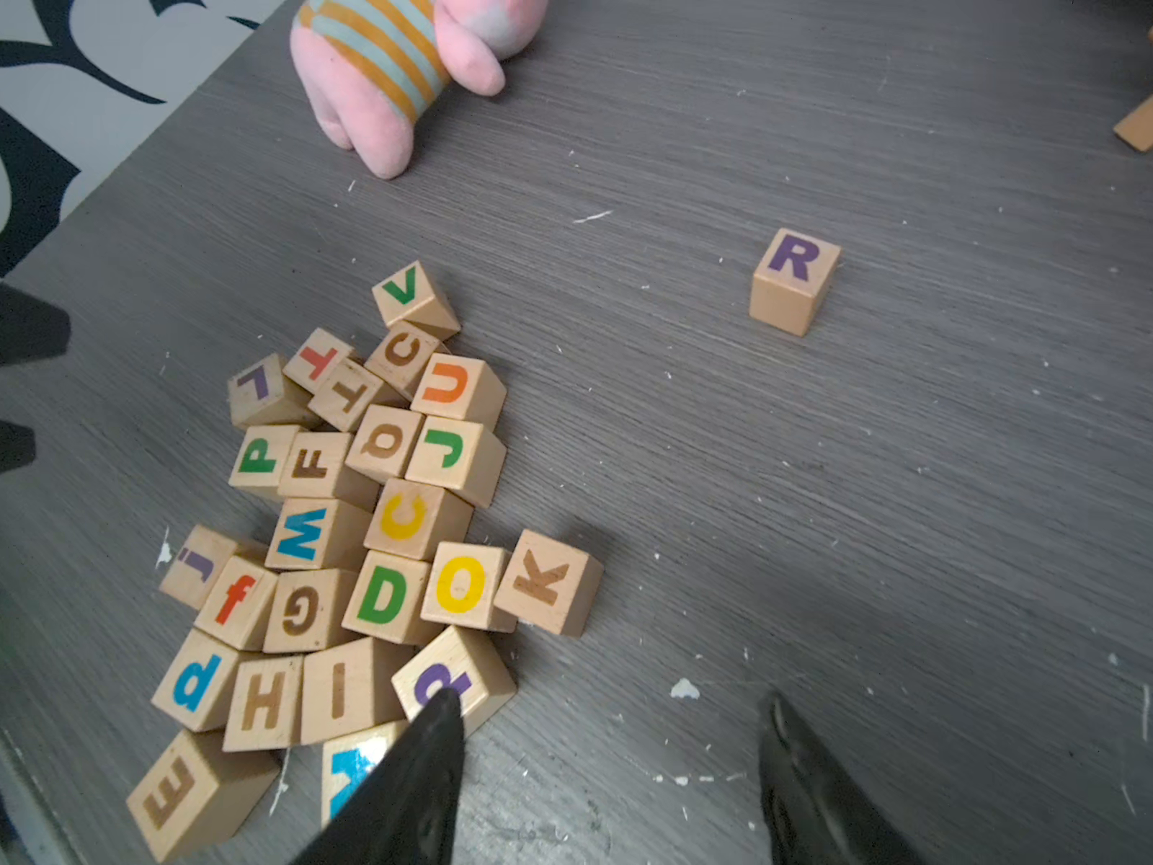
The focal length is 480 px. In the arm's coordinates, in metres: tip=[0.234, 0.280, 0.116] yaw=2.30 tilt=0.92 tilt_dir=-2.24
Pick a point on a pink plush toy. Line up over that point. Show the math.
Pink plush toy: pixel (378, 52)
Spot straight below the gripper: (692, 697)
Gap right in the picture ≈ -0.168 m
Gap up in the picture ≈ 0.322 m
Picture right, in the arm's axes = (cos(yaw), sin(yaw)) = (cos(2.30), sin(2.30)) = (-0.666, 0.746)
Picture up, in the arm's axes = (-sin(yaw), cos(yaw)) = (-0.746, -0.666)
Move = gap right × picture right + gap up × picture up = -0.168 × (-0.666, 0.746) + 0.322 × (-0.746, -0.666) = (-0.128, -0.340) m
New position = tip + move = (0.234, 0.280) + (-0.128, -0.340) = (0.106, -0.060) m
Distance to move = √((-0.128)² + (-0.340)²) = 0.363 m
Lined up before moving (within 0.02 m)? 0.363 ≥ 0.02, so no
